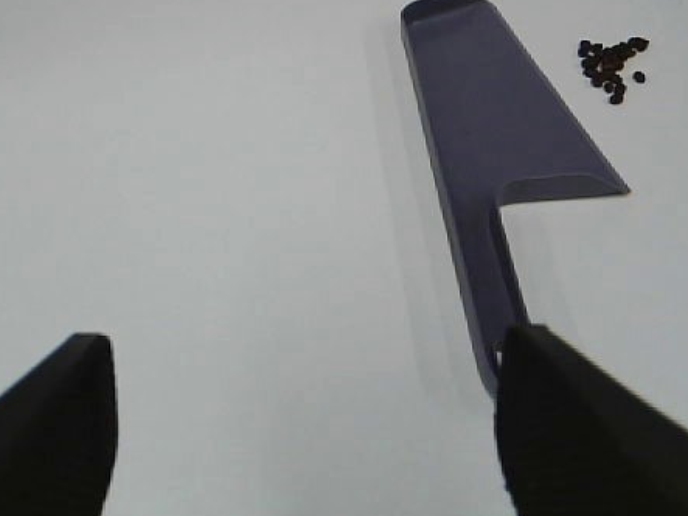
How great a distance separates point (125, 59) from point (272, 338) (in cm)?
27.6

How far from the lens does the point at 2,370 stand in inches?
16.37

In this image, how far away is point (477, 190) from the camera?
48.8cm

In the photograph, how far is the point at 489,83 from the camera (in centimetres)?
55.0

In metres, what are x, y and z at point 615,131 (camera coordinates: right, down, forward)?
(0.183, -0.086, 0.525)

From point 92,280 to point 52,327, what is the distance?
1.40 inches

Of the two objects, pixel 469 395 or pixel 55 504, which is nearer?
pixel 55 504

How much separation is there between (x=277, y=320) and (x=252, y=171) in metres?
0.118

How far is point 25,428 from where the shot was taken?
88 mm

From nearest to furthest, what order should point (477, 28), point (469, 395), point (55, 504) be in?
point (55, 504) → point (469, 395) → point (477, 28)

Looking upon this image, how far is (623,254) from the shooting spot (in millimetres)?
462

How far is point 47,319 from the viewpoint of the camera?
1.423ft

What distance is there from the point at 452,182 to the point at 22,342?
273mm

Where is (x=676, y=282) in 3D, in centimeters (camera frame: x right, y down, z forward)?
(18.7, 1.2, 45.1)

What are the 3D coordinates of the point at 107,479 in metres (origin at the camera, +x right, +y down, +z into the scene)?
(-0.036, 0.033, 0.119)

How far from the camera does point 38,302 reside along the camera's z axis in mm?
441

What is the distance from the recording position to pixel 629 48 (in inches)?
22.69

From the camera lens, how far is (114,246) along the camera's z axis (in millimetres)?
465

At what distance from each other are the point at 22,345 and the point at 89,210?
99mm

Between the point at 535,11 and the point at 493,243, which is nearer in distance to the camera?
the point at 493,243

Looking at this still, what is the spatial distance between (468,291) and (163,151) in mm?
225

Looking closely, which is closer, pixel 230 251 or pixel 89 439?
pixel 89 439

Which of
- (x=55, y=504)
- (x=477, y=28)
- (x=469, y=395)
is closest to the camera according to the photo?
(x=55, y=504)
